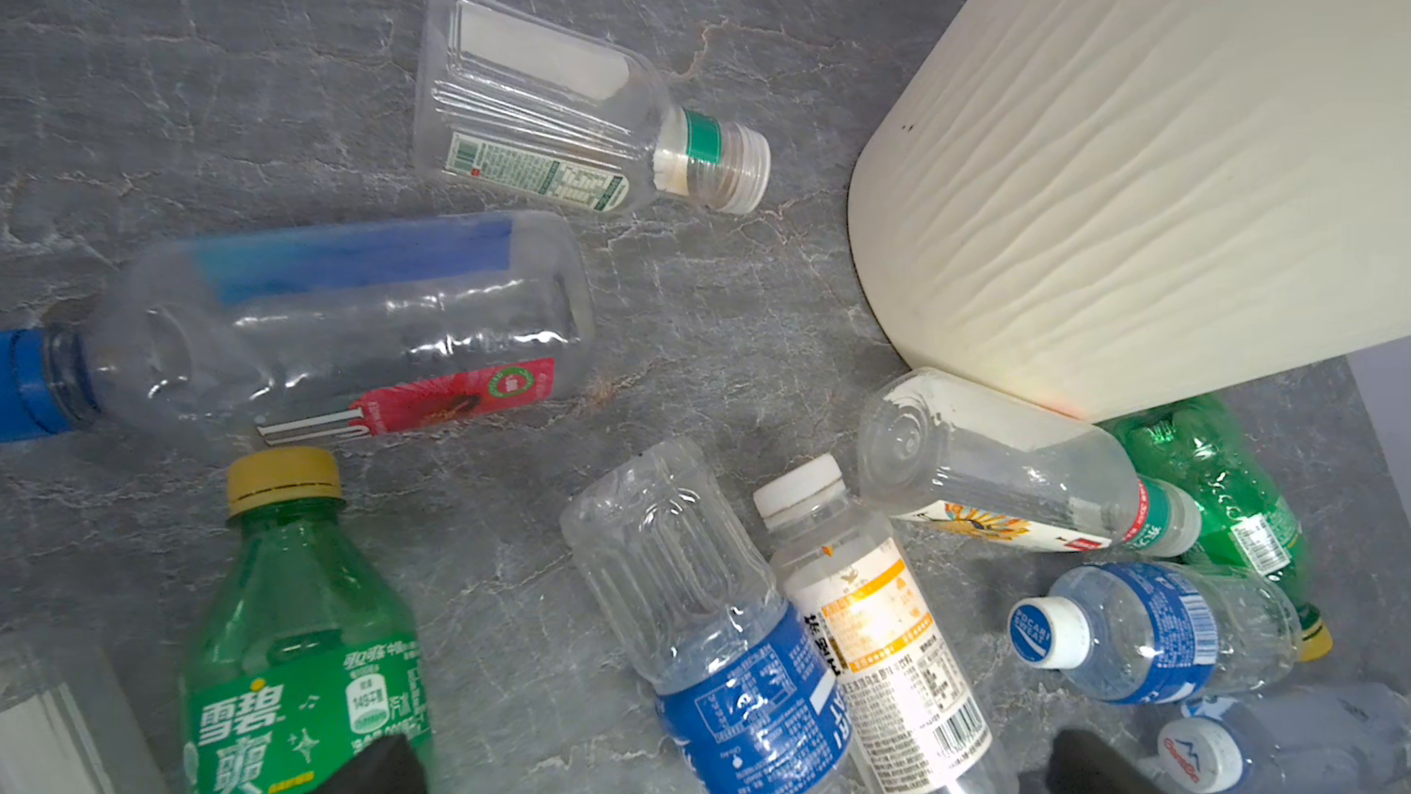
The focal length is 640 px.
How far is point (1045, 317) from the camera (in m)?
0.290
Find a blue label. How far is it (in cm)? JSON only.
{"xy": [761, 729], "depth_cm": 21.4}
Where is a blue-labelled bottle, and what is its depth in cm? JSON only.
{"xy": [681, 579], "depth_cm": 22.2}
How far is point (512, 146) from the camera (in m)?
0.262
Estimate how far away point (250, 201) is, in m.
0.261
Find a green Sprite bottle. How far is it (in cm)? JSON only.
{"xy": [304, 666], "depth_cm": 17.4}
